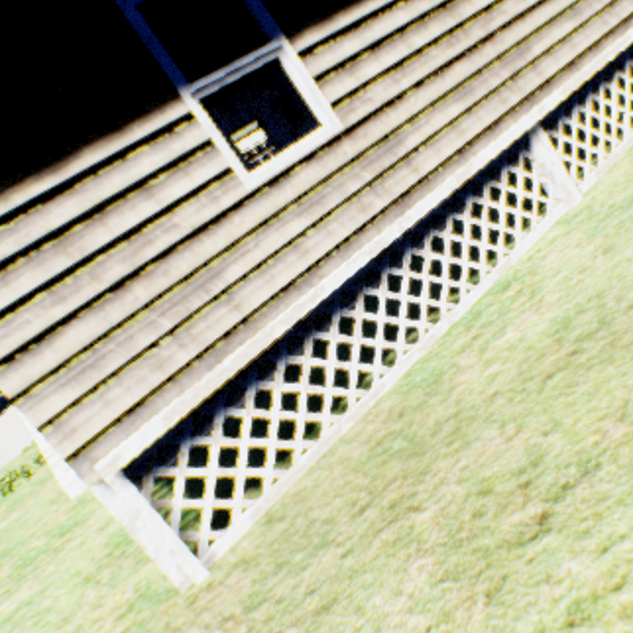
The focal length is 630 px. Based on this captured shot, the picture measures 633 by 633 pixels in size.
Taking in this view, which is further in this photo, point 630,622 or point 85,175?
point 85,175

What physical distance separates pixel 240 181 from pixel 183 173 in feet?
1.37

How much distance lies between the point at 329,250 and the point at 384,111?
1.39m

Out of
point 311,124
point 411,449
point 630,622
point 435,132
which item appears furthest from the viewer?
point 311,124

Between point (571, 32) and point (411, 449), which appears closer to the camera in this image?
point (411, 449)

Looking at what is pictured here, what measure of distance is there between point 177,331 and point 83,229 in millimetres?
904

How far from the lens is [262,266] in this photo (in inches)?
189

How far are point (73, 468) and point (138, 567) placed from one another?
5.34ft

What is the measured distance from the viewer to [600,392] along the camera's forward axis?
131 inches

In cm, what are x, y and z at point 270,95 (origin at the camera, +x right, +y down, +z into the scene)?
(-110, -565, 1596)

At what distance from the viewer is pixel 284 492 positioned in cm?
481

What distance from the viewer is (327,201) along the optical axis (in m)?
5.07

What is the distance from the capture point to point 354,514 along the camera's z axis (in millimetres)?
3911

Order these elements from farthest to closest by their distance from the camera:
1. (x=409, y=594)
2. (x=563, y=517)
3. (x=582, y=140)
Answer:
1. (x=582, y=140)
2. (x=409, y=594)
3. (x=563, y=517)

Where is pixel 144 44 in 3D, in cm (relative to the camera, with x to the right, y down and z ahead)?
(-120, -194, 455)

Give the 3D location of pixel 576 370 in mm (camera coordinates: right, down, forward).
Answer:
(1578, 320, 3653)

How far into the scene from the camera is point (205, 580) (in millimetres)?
4432

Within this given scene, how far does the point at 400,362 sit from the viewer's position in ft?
17.5

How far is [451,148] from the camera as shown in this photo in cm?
566

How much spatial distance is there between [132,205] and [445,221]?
2.75 meters

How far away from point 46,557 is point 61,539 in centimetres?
26

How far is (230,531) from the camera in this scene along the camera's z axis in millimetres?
4625
